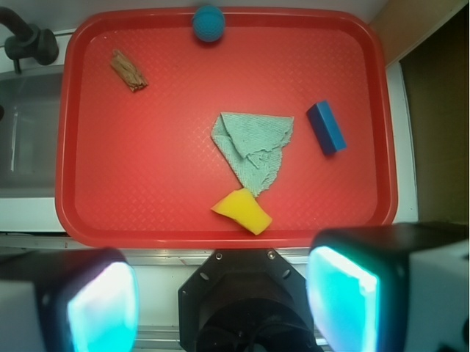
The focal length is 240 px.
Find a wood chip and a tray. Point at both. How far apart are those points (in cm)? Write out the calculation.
Wood chip: pixel (128, 70), depth ≈ 29.1 cm
Tray: pixel (147, 162), depth ≈ 29.0 cm
Gap across the image ≈ 11.6 cm
Depth gap = 29.1 - 29.0 = 0.1 cm
Distance = sqrt(gap across the image^2 + depth gap^2) = sqrt(11.6^2 + 0.1^2) = 11.6 cm
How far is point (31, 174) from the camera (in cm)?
29.2
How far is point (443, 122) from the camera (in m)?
0.254
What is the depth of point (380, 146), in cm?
29.3
